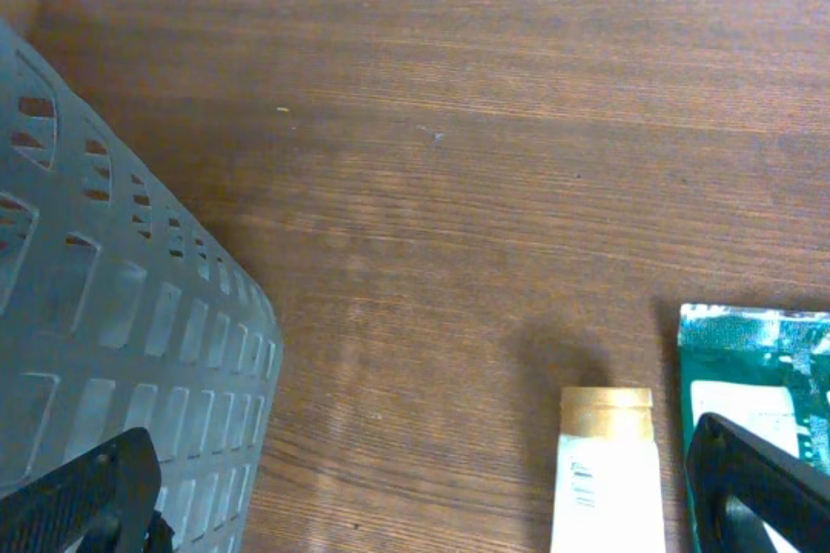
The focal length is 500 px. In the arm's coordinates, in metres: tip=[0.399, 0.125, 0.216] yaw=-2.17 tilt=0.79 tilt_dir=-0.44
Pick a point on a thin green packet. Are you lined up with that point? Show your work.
Thin green packet: at (790, 370)
Where the gripper would land if lowered straight down: (467, 446)
Error right in the picture ≈ 0.183 m
Error up in the picture ≈ 0.042 m
Picture right, in the arm's axes = (cos(yaw), sin(yaw)) = (cos(-2.17), sin(-2.17)) = (-0.564, -0.826)
Picture up, in the arm's axes = (-sin(yaw), cos(yaw)) = (0.826, -0.564)
Move = error right · picture right + error up · picture up = 0.183 · (-0.564, -0.826) + 0.042 · (0.826, -0.564) = (-0.069, -0.175) m
Target = tip + move = (0.399, 0.125) + (-0.069, -0.175) = (0.330, -0.050) m
Distance to move = √((-0.069)² + (-0.175)²) = 0.188 m
Lined up (within 0.02 m)? 0.188 ≥ 0.02, so no
